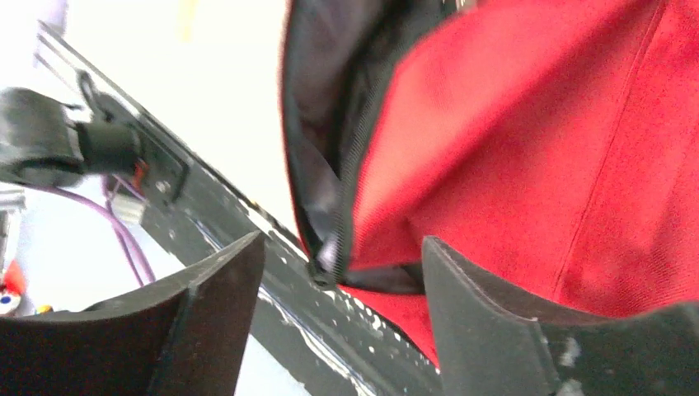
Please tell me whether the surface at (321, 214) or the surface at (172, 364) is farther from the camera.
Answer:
the surface at (321, 214)
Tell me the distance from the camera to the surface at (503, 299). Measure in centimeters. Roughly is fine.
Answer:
8 cm
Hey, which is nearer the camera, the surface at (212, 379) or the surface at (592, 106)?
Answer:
the surface at (212, 379)
